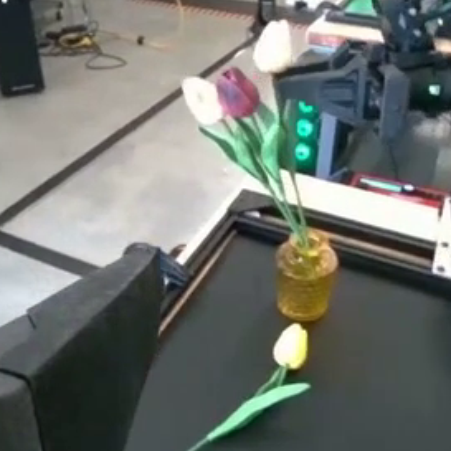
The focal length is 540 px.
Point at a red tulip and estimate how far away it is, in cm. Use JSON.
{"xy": [238, 93], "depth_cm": 45.0}
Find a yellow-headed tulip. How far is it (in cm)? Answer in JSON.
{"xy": [293, 342], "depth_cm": 57.3}
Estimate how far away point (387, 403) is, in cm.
54.9
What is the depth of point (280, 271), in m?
0.62
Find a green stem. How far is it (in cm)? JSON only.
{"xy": [194, 450], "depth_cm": 49.4}
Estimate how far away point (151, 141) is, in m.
2.77
